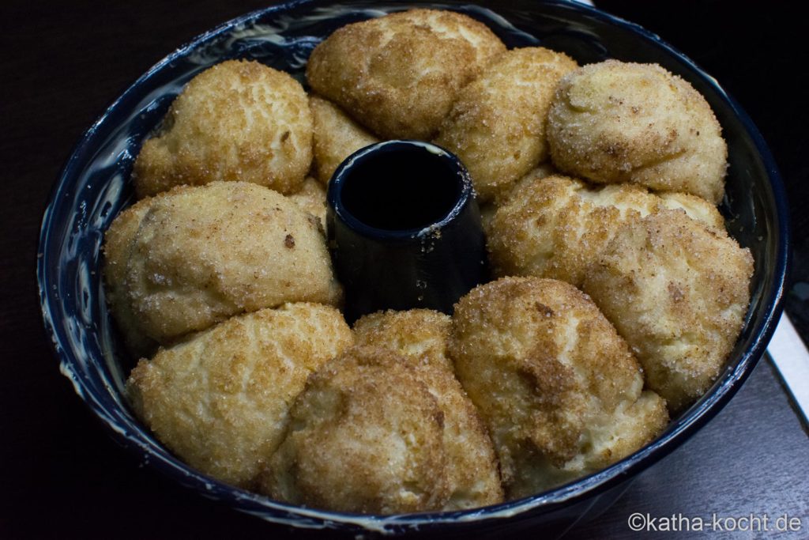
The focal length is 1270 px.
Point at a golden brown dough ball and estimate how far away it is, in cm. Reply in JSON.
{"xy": [573, 224], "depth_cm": 38.7}
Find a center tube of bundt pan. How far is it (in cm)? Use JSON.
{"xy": [404, 229], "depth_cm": 42.0}
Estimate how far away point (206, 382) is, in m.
0.362
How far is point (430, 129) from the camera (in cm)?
42.8
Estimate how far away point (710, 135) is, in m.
0.411
